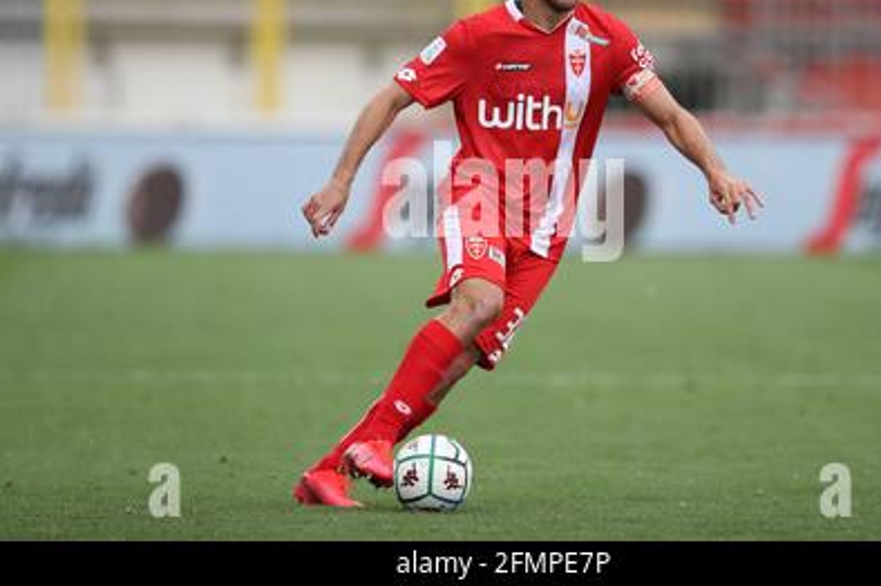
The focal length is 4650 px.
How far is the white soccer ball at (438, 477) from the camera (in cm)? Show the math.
Edge pixels: (393, 472), (473, 472)
True span ≈ 26.5 cm
Apparent span = 473 − 393 = 80 px
Depth = focal length × true span / apparent span = 4650 × 26.5 / 80 = 1540.3 cm
